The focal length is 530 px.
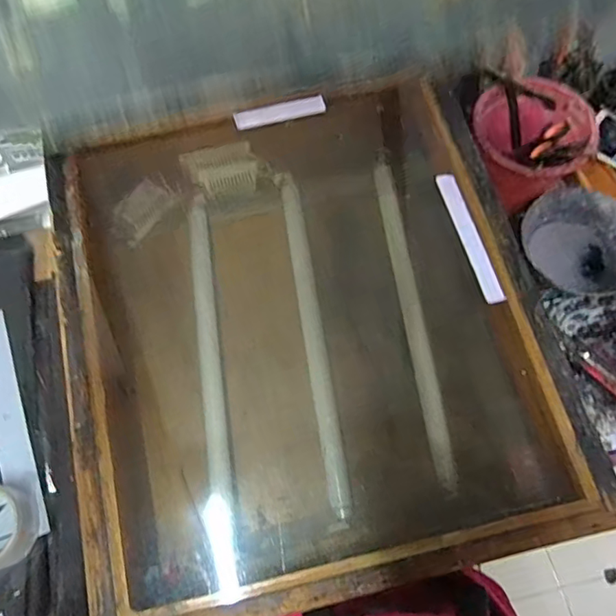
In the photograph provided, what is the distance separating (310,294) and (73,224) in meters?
0.29

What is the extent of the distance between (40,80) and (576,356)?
70.9cm

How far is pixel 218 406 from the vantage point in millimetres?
618

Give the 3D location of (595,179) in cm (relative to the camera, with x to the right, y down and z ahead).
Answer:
(42.0, -18.5, 82.6)

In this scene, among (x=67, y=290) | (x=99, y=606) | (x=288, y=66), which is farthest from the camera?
(x=67, y=290)

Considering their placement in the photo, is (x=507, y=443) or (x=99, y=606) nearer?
(x=99, y=606)

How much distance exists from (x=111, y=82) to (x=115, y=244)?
0.63 m

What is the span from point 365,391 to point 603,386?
0.30m

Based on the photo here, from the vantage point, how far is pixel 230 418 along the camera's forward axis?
2.079 feet

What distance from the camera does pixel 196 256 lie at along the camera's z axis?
686 millimetres

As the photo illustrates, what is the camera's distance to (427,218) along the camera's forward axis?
752 millimetres

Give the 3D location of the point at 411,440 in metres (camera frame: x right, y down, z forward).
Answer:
(0.121, 0.158, 0.624)

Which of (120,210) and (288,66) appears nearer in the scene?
(288,66)

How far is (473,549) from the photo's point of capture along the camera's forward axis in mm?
481

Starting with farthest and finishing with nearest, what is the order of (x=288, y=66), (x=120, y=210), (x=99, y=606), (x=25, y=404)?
(x=120, y=210), (x=25, y=404), (x=99, y=606), (x=288, y=66)

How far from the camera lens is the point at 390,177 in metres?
0.74

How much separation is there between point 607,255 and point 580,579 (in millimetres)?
956

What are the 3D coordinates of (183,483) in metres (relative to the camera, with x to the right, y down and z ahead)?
(-0.153, 0.214, 0.623)

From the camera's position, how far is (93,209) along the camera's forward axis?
72.4 centimetres

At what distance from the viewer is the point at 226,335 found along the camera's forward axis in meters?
0.69

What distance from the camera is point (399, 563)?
47.0 cm

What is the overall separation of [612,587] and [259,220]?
4.181 ft

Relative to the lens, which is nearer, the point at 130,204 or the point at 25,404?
the point at 25,404
